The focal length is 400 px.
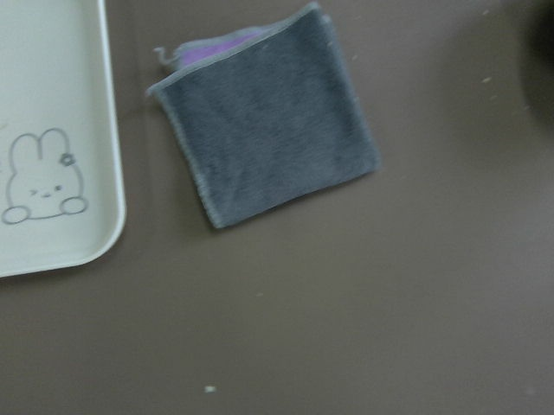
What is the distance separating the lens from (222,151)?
0.912 ft

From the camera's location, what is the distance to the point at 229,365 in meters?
0.272

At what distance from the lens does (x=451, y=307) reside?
10.63 inches

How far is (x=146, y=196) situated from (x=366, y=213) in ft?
0.508

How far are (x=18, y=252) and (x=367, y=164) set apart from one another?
0.252 metres

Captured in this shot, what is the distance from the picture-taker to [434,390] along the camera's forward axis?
265 mm

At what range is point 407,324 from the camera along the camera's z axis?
270mm

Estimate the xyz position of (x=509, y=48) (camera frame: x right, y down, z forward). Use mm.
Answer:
(167, -114, 287)

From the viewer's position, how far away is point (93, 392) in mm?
271

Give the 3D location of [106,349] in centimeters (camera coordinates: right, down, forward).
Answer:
(-11.8, 9.9, 27.5)

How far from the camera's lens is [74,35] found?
29.1 cm

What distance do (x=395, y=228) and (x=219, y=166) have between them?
0.129m

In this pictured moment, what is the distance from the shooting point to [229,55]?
0.281 m

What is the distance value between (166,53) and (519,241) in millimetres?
280

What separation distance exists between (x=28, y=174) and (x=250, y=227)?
0.536 ft

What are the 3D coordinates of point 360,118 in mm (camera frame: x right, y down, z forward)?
(58, -61, 279)

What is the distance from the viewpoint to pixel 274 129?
0.279 metres

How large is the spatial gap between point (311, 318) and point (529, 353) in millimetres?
144
